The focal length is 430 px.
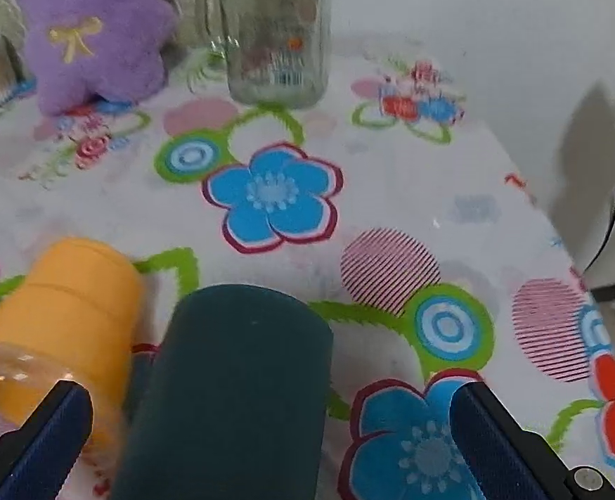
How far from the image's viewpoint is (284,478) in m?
0.114

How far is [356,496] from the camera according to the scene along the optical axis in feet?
0.499

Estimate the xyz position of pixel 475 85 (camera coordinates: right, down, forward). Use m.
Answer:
(0.218, -0.210, 0.498)

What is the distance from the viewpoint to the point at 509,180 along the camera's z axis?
280 millimetres

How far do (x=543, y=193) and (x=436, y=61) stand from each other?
393 mm

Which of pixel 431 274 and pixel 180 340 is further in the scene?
pixel 431 274

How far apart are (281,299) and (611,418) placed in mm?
180

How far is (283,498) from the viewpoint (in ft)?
0.362

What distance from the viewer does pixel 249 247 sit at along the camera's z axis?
233 millimetres

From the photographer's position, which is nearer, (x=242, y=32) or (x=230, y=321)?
(x=230, y=321)

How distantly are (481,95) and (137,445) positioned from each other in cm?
55.1

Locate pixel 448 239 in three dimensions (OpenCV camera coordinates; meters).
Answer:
(0.081, -0.006, 0.242)

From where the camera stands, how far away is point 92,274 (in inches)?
6.26

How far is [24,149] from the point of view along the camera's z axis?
29.7 centimetres

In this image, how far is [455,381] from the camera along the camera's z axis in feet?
0.609

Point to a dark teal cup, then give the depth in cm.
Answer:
(223, 429), 11.7 cm

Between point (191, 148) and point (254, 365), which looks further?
point (191, 148)
